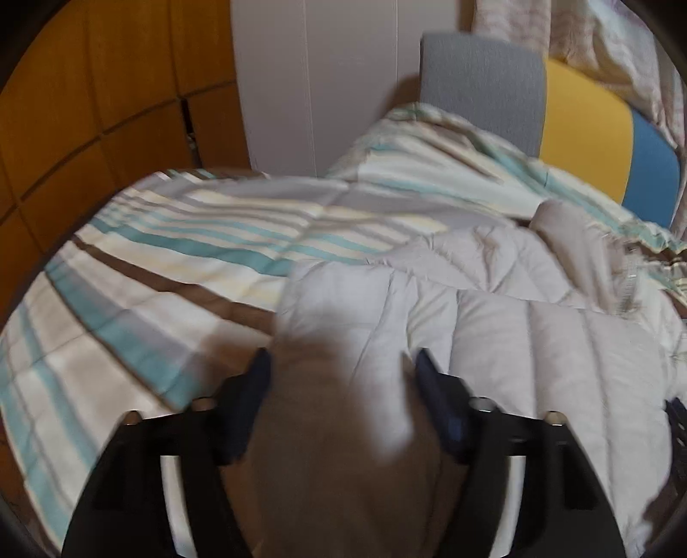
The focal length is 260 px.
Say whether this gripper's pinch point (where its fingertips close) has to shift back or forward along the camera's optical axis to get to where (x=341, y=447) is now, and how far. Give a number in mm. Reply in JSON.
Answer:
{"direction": "back", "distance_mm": 35}

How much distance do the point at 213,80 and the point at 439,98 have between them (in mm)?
1039

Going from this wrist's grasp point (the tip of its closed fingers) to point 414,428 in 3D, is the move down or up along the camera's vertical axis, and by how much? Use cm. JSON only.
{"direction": "down", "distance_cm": 2.3}

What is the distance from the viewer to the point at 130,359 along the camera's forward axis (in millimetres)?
155

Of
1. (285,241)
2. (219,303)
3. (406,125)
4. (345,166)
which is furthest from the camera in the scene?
(406,125)

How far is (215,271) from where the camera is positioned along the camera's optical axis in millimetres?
212

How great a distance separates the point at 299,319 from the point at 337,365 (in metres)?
0.032

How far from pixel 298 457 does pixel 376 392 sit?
1.77 inches

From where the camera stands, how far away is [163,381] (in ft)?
0.478

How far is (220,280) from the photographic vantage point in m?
0.204

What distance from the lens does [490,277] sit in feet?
0.531

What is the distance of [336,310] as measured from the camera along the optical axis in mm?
131

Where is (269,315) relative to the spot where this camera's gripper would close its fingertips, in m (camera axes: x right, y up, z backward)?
(-0.052, 0.015, -0.050)

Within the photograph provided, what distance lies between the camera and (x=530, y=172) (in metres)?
0.535

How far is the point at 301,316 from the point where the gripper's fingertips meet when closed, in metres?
0.029

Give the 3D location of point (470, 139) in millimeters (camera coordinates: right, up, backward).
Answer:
(326, 381, -555)

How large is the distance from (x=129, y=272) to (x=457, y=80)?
86.3 centimetres

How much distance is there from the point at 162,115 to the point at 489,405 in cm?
125.4

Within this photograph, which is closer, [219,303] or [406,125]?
[219,303]

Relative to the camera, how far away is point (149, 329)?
0.173 meters

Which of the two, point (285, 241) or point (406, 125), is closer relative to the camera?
point (285, 241)

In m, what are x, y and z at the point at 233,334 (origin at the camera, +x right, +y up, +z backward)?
(-0.076, -0.033, -0.171)

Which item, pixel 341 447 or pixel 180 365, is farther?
pixel 180 365

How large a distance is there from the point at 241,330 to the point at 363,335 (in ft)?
0.311

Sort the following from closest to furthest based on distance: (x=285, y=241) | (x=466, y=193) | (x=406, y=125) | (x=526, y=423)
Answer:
(x=526, y=423) → (x=285, y=241) → (x=466, y=193) → (x=406, y=125)

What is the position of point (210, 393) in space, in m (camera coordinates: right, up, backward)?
(-0.084, -0.067, -0.143)

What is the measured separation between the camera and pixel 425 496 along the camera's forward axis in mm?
78
